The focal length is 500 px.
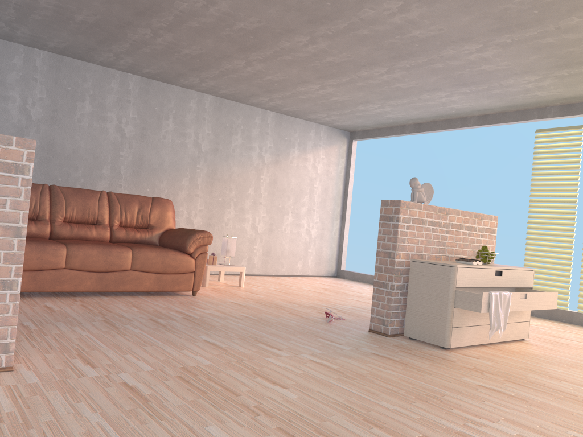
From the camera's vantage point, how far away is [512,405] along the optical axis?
247cm

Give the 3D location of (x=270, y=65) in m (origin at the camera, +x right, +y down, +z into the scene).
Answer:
(-0.23, -1.64, 5.39)

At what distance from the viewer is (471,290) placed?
156 inches

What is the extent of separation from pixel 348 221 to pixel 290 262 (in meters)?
1.31

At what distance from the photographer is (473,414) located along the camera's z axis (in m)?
2.29

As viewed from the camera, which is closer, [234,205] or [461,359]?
[461,359]

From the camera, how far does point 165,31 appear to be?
468 cm

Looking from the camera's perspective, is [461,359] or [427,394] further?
[461,359]

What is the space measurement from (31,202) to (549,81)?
16.9 ft

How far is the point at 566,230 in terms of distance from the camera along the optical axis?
5.70 m

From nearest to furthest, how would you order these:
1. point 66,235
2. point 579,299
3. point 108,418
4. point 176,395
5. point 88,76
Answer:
point 108,418 < point 176,395 < point 66,235 < point 579,299 < point 88,76

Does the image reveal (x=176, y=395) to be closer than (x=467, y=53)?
Yes

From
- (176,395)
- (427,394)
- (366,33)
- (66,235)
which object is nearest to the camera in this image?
(176,395)

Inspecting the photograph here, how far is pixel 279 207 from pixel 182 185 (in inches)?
64.7

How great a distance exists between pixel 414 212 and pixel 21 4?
3.78m

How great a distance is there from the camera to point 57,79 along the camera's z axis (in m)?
5.72

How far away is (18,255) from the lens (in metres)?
2.29

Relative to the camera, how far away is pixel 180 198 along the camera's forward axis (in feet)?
22.0

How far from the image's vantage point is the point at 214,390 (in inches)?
90.2

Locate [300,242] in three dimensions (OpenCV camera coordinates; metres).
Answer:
(0.15, 0.37, 8.01)

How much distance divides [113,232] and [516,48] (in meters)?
4.10

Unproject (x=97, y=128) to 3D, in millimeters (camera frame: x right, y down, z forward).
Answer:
(-2315, -1074, 6012)

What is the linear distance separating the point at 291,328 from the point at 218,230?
136 inches
